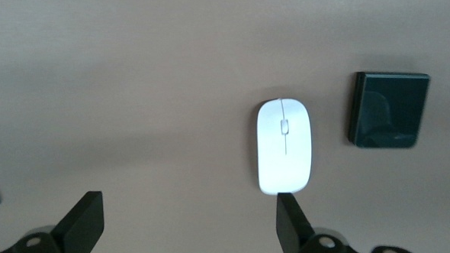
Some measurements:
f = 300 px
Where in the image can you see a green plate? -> I can't spot any green plate.
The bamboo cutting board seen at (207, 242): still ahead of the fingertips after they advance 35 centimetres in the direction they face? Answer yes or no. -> The camera can't see the bamboo cutting board from here.
Point to a mouse. -> (284, 145)
